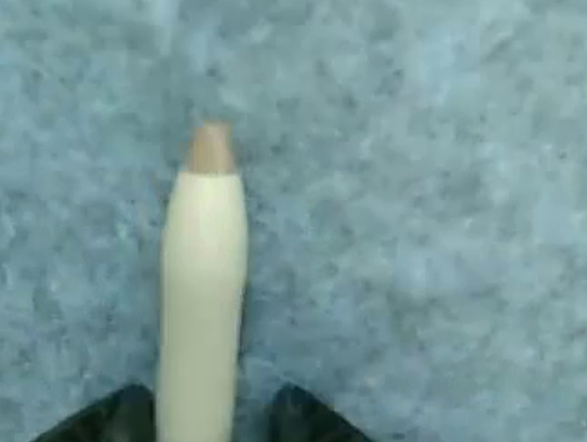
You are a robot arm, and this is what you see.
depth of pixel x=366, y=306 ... 0.113 metres
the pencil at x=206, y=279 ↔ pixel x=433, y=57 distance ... 0.038 metres
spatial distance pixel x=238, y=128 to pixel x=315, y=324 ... 0.030 metres
